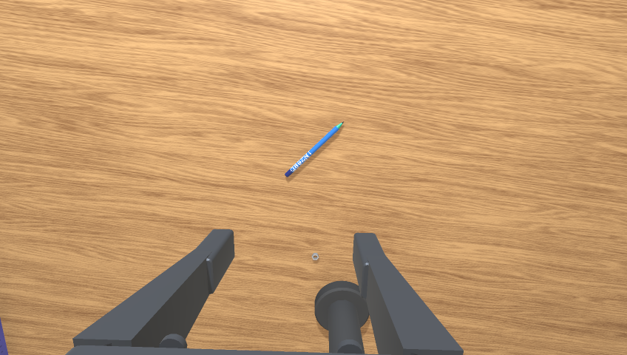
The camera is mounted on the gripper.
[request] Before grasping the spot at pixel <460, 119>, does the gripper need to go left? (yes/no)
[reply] No.
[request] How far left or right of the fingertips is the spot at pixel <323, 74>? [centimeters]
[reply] Right 1.8 cm.
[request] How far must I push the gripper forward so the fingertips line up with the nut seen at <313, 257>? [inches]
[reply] 11.3 in.
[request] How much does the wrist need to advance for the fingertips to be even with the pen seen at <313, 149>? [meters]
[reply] 0.273 m.
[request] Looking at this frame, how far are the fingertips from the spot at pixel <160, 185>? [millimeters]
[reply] 363 mm.
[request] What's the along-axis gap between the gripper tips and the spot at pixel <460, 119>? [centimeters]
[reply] 27.7 cm.
